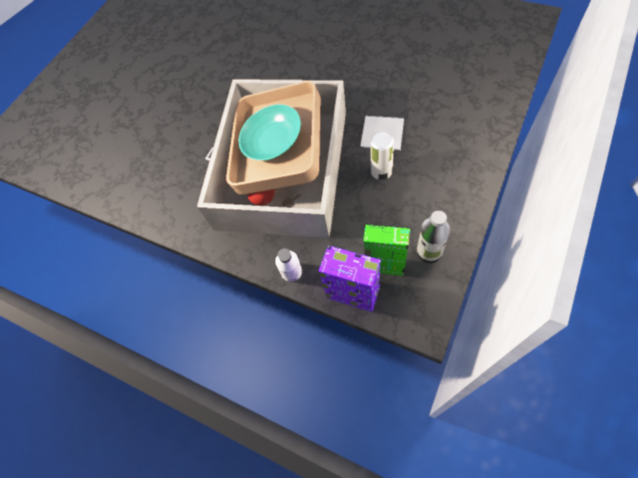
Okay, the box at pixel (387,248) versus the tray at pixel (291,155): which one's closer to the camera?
box
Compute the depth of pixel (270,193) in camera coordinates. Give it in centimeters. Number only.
111.4
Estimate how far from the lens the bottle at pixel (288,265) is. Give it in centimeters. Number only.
99.1
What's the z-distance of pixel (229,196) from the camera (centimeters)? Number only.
118.4
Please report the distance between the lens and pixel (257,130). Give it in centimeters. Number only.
116.1
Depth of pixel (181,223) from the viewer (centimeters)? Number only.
116.6
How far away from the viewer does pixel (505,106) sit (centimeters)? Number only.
122.2
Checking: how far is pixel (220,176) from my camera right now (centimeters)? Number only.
114.3
